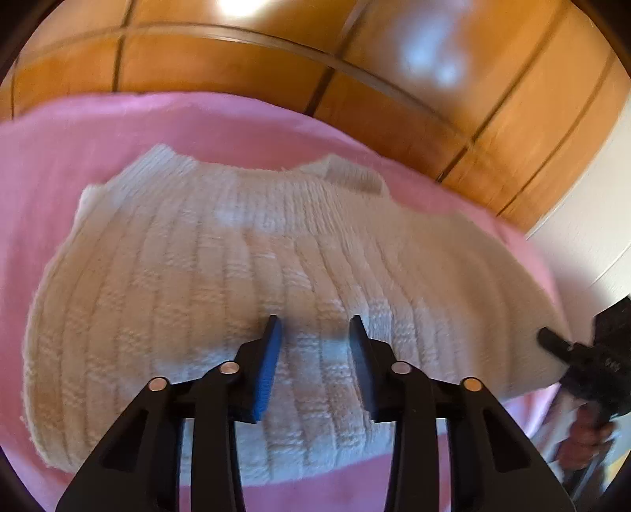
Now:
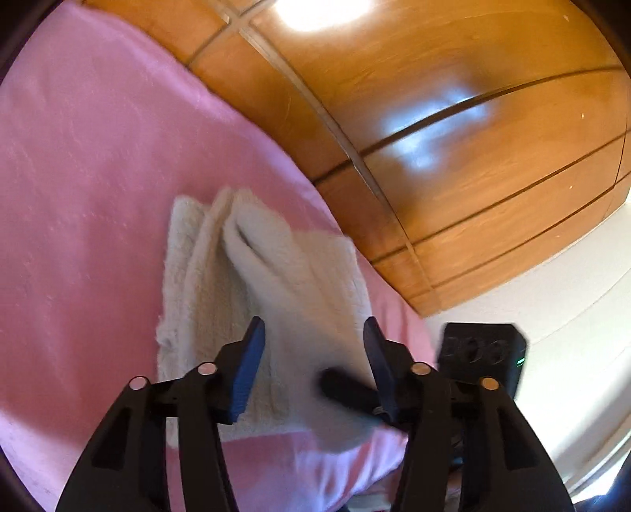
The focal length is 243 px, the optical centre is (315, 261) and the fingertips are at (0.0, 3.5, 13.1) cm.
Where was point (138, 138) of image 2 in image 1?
[52, 171]
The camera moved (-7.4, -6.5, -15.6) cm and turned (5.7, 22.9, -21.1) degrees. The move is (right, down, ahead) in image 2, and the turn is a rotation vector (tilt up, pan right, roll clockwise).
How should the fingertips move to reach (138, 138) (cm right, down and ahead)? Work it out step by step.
In image 1: (52, 171)
Lens distortion: too large to triangulate
Estimated depth ≈ 18.6 cm
Right of the camera ≈ -19.2 cm
Down from the camera ≈ -13.4 cm
From the fingertips = (right, down, depth) - fingertips = (-19.2, -13.4, 18.6) - (0.0, 3.5, 13.1) = (-19.2, -16.9, 5.5) cm
Would the fingertips close on that exact spot? no
